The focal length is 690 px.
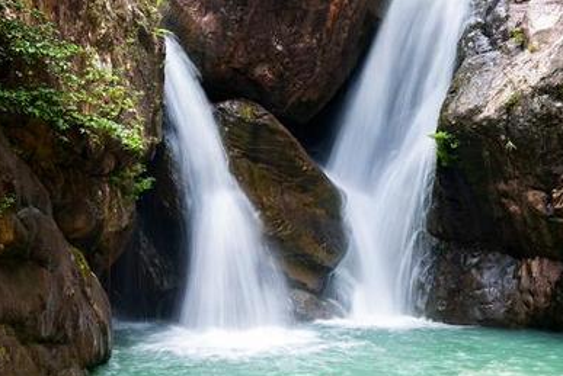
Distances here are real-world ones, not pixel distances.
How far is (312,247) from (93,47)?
6.23 meters

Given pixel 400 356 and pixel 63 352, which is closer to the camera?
pixel 63 352

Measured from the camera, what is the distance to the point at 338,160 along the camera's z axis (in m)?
15.5

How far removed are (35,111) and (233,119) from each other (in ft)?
23.4

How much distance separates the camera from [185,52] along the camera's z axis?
1348 centimetres

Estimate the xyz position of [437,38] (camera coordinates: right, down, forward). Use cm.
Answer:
(338, -326, 1481)

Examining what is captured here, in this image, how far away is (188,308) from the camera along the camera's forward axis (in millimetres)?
11303

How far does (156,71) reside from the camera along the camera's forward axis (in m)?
9.56

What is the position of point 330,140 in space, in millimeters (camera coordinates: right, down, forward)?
(1158, -1118, 16045)

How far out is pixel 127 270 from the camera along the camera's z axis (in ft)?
38.8

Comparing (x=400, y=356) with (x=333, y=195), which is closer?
(x=400, y=356)

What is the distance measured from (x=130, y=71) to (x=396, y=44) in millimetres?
8597

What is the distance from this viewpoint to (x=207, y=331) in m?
10.7

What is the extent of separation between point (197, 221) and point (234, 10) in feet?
14.3

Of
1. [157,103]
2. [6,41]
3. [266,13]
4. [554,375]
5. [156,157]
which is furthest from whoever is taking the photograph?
[266,13]

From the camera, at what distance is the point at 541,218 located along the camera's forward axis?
34.7 ft

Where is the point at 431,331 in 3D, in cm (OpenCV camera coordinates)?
(235, 227, 1065)

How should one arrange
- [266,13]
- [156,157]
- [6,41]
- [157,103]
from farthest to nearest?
1. [266,13]
2. [156,157]
3. [157,103]
4. [6,41]

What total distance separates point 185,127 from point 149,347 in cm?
428

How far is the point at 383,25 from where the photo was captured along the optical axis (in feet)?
52.8

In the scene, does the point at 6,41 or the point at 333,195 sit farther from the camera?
the point at 333,195

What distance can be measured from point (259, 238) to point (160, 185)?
6.45 ft

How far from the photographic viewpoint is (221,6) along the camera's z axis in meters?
13.4
